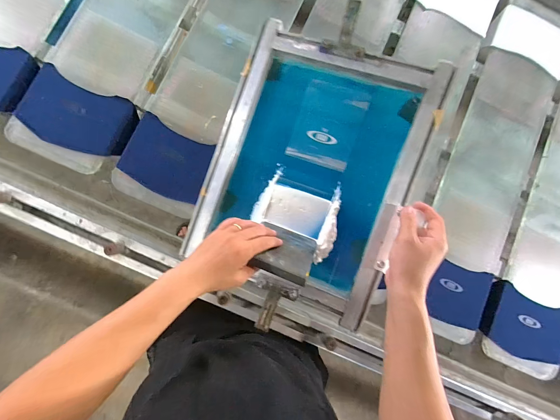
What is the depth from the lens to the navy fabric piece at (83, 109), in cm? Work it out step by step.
Edges: (26, 92), (128, 140)
Actual size across the view ≈ 23.9 cm
Size in the image = √((128 - 26)² + (140 - 92)²) = 113 px
Focal length ≈ 260 px
Distance from the camera = focal length × actual size / size in the image = 260 × 23.9 / 113 = 55.0 cm
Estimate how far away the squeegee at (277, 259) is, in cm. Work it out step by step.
Edges: (249, 261), (305, 282)
Actual size across the view ≈ 10.5 cm
Size in the image = √((305 - 249)² + (282 - 261)²) = 60 px
Distance from the camera = focal length × actual size / size in the image = 260 × 10.5 / 60 = 45.5 cm
